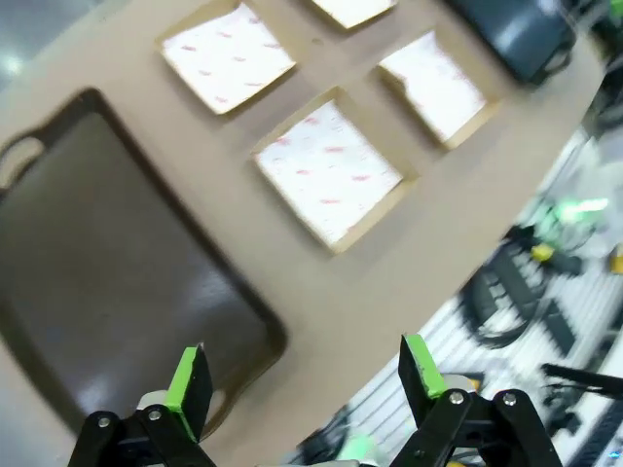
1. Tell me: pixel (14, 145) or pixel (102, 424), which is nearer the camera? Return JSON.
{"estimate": "pixel (102, 424)"}
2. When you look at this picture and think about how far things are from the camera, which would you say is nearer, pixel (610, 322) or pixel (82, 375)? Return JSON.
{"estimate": "pixel (82, 375)"}
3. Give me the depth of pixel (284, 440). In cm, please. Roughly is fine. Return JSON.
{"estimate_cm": 37}
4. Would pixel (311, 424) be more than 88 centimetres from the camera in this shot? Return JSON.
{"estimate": false}
